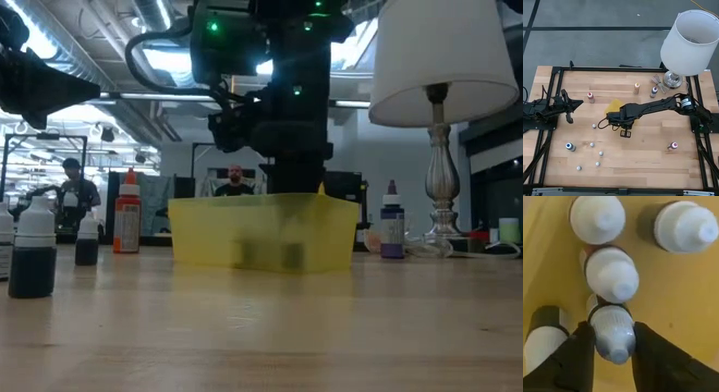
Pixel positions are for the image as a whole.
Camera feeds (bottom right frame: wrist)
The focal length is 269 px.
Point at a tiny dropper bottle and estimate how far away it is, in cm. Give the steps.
Pixel: (612, 331)
Opposite edges: (595, 332), (634, 321)
Size in pixels = sqrt((634 - 595)**2 + (332 - 321)**2) = 41 px
True size ~ 1.5 cm
Depth = focal length * true size / size in pixels = 269 * 1.5 / 41 = 9.8 cm
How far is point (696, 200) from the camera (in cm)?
11.9
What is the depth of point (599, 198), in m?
0.078
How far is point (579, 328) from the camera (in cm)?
10.0
